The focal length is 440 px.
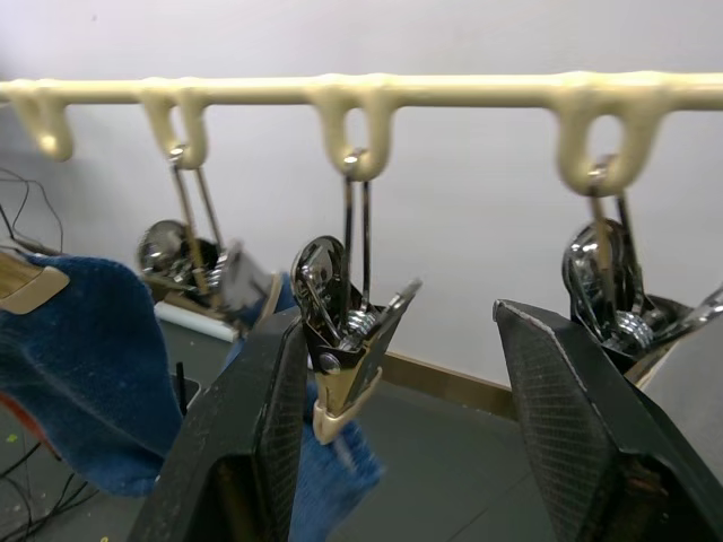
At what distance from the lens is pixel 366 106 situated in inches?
5.04

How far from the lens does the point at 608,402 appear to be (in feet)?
0.21

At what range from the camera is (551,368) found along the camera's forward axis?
7.7 centimetres

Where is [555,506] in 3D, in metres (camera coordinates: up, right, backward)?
(-0.041, 0.034, -0.076)

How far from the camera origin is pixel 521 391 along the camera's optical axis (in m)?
0.10

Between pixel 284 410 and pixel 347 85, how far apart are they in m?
0.09

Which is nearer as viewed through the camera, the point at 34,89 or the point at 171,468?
the point at 171,468

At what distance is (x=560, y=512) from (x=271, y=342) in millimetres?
58

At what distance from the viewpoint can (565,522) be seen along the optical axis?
7.2 cm

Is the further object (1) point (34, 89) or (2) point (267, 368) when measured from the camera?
(1) point (34, 89)

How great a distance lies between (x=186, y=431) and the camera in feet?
0.22

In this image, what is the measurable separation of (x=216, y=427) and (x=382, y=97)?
9.8cm

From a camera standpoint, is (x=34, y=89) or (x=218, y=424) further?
(x=34, y=89)

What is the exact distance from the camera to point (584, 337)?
0.08 m

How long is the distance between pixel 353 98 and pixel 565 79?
56mm

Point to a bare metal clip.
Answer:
(340, 340)

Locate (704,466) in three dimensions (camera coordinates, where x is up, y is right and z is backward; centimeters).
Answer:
(-2.7, 4.8, -6.1)

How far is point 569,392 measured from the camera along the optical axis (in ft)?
0.23
